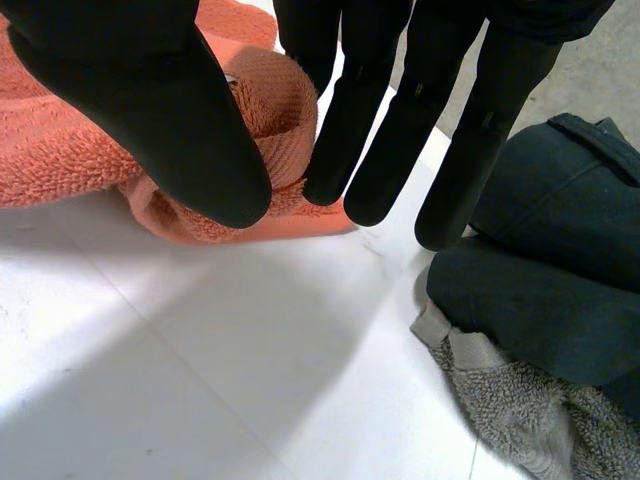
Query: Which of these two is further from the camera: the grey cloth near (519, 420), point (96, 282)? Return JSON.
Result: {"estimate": "grey cloth near (519, 420)"}
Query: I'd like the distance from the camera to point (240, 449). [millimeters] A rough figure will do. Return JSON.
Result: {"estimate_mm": 154}
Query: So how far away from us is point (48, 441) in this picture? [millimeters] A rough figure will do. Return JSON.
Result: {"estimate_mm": 127}
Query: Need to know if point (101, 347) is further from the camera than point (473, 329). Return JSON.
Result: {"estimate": false}
